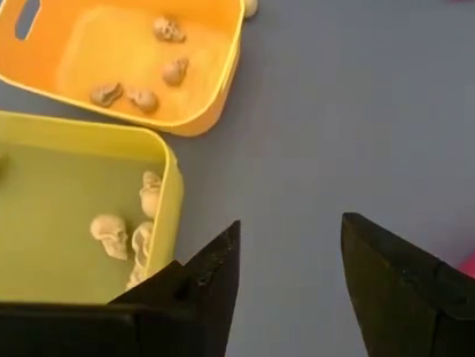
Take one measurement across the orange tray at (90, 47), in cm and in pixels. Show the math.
True size ~ 15.8 cm
Edges: (3, 0), (236, 64)
Size in the image = sqrt((236 - 3)**2 + (64 - 0)**2) = 242 px
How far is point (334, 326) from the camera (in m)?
0.243
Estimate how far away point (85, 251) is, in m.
0.262
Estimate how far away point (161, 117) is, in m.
0.276
